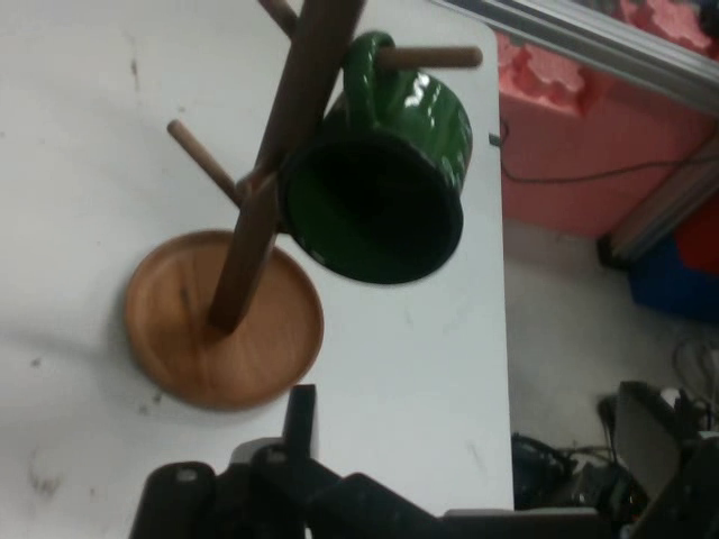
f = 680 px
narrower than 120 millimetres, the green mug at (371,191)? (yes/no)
yes
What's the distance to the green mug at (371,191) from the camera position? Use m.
0.380
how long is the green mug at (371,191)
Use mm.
106
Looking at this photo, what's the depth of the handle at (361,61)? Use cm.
29.1
